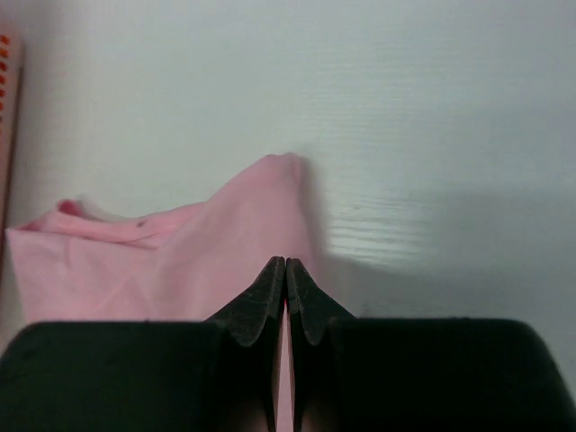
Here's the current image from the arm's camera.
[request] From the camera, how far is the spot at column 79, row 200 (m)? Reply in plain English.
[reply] The scene depth at the spot at column 79, row 200 is 0.256 m.
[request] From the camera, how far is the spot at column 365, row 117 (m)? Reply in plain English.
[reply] The scene depth at the spot at column 365, row 117 is 0.177 m.
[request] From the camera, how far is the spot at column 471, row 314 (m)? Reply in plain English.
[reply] The scene depth at the spot at column 471, row 314 is 0.152 m.
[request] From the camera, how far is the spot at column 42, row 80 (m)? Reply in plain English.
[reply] The scene depth at the spot at column 42, row 80 is 0.285 m.
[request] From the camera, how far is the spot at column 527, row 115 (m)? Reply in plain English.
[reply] The scene depth at the spot at column 527, row 115 is 0.149 m.
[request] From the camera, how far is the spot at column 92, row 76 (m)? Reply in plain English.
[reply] The scene depth at the spot at column 92, row 76 is 0.261 m.
